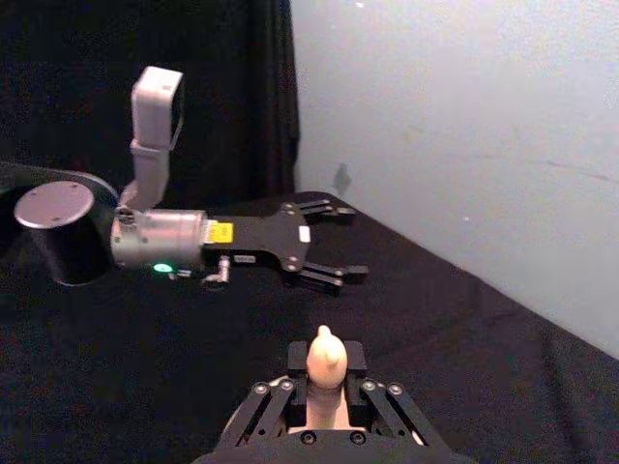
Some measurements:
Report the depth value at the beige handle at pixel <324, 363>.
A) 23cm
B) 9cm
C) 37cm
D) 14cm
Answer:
D)
